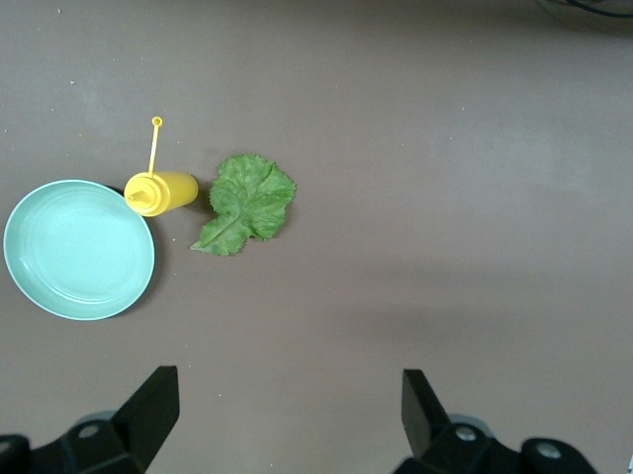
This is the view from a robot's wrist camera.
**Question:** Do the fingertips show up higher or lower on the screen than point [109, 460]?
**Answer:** higher

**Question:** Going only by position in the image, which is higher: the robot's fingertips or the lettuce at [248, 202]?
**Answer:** the lettuce at [248, 202]

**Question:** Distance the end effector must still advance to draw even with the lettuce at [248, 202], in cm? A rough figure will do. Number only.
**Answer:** 39

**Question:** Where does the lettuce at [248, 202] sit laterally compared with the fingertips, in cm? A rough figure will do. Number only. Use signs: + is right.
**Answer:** -8

